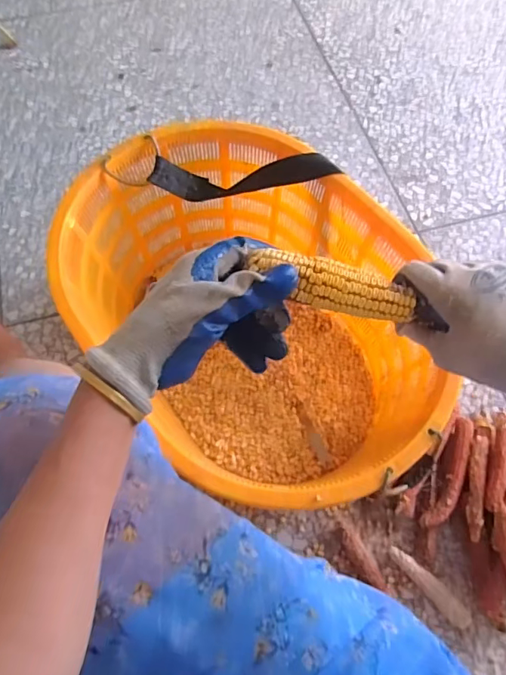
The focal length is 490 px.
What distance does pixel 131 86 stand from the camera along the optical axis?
1.324 meters

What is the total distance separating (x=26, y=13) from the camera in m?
1.464

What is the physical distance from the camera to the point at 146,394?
0.320m

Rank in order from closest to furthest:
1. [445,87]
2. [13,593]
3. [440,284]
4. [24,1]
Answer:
[13,593], [440,284], [445,87], [24,1]

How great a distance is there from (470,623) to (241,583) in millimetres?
626

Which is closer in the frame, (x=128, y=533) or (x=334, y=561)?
(x=128, y=533)

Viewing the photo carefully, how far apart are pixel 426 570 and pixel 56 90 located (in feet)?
4.706

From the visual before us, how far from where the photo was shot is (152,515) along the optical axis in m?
0.366

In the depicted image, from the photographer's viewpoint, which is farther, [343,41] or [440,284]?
[343,41]

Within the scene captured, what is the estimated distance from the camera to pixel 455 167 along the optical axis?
3.947ft

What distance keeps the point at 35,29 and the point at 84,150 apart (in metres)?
0.550

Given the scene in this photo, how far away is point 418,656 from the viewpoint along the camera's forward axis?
41.4 cm

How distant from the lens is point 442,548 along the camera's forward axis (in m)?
0.861

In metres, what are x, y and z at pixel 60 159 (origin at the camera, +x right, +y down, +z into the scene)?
(-0.482, -0.448, 1.201)

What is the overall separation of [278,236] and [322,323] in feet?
0.646

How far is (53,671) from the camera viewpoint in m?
0.264

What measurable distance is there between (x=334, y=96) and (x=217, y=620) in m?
1.309

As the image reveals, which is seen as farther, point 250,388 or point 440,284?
point 250,388

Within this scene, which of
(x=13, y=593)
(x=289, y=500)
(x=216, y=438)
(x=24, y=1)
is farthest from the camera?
(x=24, y=1)

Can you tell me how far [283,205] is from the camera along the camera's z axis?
901 mm

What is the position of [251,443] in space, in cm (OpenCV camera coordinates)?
(-0.3, 16.2, 76.7)

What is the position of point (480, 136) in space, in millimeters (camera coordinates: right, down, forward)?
(600, -530, 1250)

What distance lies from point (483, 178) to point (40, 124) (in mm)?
1144
